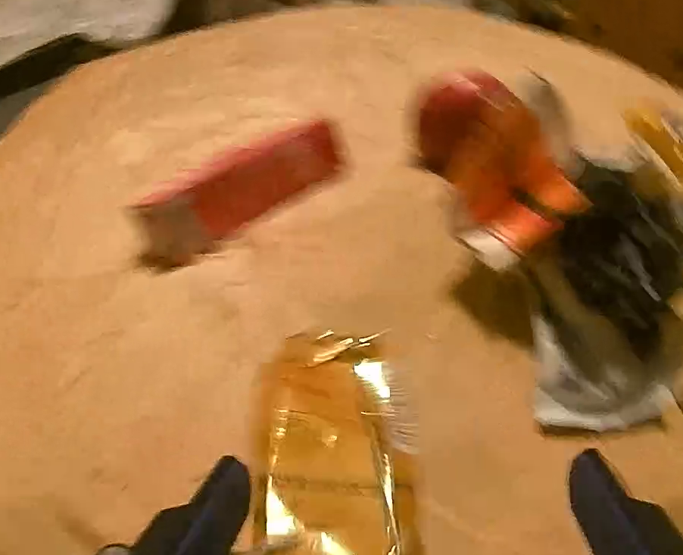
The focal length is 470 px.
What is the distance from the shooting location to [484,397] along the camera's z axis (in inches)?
6.46

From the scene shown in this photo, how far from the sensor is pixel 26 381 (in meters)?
0.186

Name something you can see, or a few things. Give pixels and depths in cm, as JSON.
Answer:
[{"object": "gold wrapper", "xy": [324, 470], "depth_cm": 10.8}, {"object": "orange paper cup", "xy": [513, 182], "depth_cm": 19.1}, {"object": "tan bed cover", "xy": [27, 372], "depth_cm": 19.1}, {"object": "dark cloth", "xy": [634, 250], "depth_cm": 13.6}, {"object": "red carton", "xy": [244, 191], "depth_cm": 24.8}]

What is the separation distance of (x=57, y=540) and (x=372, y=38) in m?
0.811

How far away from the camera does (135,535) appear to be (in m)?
0.129

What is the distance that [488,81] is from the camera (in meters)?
0.269

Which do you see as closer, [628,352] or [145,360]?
[628,352]

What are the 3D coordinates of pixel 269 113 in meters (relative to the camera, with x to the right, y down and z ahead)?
(-0.074, -0.162, 0.436)

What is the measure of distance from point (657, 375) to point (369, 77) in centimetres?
48.7

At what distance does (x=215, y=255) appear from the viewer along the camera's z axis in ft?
0.783

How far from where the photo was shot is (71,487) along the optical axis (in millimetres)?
142

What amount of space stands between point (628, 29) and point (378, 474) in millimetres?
1640

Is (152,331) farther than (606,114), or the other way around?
(606,114)

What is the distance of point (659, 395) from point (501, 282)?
9.4 cm

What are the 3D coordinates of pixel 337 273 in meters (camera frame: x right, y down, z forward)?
(-0.002, -0.002, 0.222)

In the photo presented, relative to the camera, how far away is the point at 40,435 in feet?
0.529

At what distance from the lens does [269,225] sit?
255 millimetres

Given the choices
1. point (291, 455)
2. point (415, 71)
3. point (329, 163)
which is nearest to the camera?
point (291, 455)
